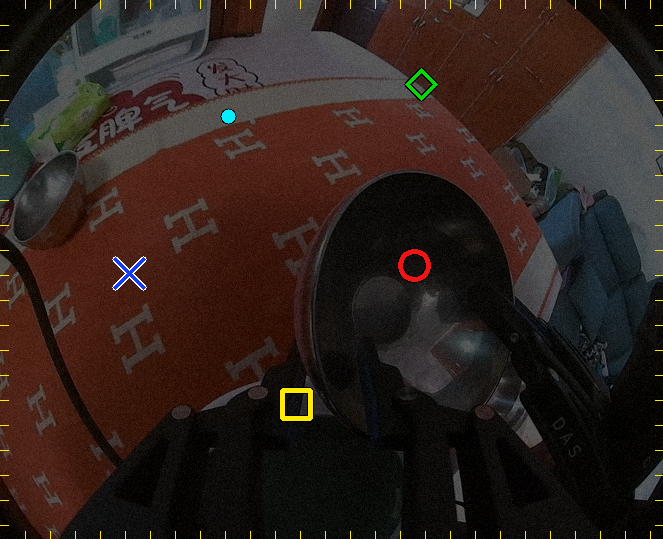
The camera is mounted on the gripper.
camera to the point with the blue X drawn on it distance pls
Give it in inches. Approximately 7 inches.
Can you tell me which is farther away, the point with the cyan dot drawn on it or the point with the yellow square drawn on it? The point with the cyan dot drawn on it is the farther one.
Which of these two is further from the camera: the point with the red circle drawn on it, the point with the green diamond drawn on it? Probably the point with the green diamond drawn on it.
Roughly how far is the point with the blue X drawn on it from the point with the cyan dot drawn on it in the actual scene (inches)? Roughly 9 inches.
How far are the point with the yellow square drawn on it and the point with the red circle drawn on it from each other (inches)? Roughly 4 inches.
